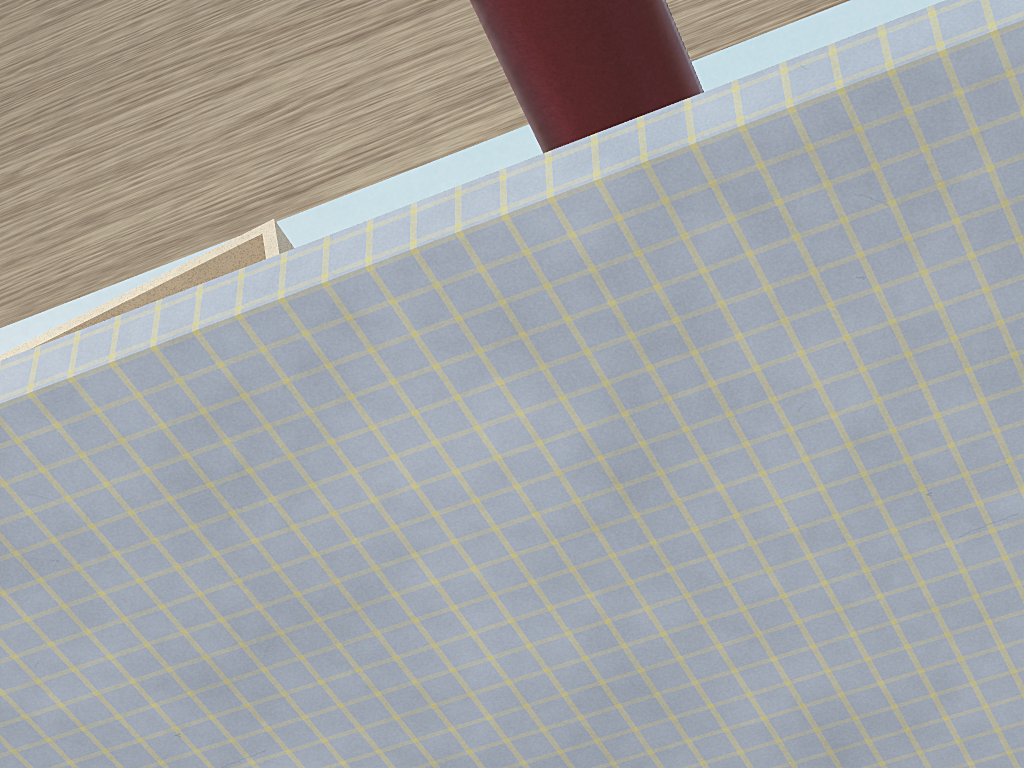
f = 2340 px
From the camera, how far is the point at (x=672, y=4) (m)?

3.33 m

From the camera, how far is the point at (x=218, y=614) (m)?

0.74 m

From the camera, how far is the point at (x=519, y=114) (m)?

3.31 m

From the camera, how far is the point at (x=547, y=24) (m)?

1.01 m

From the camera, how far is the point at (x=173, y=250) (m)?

3.47 m

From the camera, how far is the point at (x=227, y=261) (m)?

1.55 m

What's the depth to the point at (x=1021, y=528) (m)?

0.72 m

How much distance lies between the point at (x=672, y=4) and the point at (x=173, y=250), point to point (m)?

0.82 m

